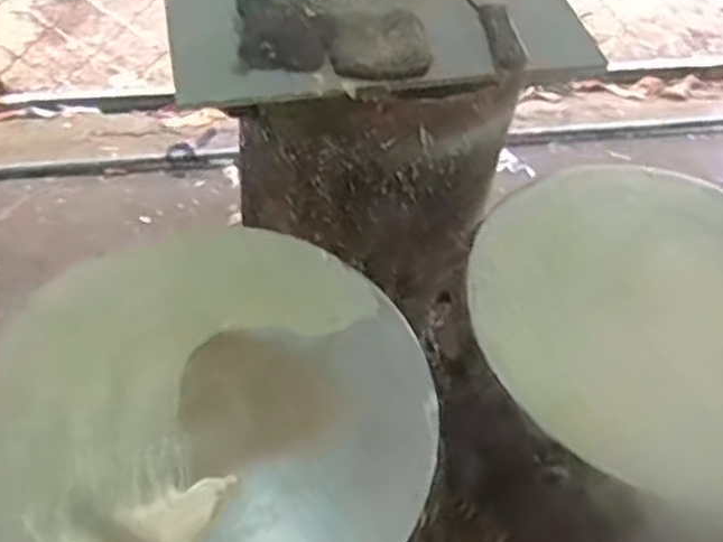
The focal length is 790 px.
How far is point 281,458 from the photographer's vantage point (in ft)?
2.154

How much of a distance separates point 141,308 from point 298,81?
11.70 inches

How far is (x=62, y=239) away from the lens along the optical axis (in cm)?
186.2

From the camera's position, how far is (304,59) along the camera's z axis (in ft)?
2.737

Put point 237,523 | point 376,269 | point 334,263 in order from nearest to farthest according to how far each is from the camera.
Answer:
point 237,523
point 334,263
point 376,269

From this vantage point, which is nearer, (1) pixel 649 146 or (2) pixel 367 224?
(2) pixel 367 224

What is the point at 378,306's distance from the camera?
76.1cm

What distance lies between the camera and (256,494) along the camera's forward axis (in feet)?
2.087

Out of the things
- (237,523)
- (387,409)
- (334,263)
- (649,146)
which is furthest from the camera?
(649,146)

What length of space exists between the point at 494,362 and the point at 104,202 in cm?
144.6

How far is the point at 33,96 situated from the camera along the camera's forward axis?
2370mm

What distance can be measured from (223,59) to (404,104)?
0.673 feet

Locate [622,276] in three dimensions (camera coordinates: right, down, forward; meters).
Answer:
(0.263, 0.003, 0.810)

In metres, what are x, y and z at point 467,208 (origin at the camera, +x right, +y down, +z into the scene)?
(0.140, -0.083, 1.039)

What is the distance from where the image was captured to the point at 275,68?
838 millimetres

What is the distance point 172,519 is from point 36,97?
2.092 m

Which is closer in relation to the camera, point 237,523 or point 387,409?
point 237,523

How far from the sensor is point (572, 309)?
0.798 m

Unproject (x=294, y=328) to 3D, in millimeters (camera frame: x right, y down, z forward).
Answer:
(-62, 52, 729)

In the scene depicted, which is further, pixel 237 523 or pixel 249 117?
pixel 249 117

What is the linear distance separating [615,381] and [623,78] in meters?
2.012

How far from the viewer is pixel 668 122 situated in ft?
7.518

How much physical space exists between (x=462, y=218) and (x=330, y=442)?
47.0 centimetres
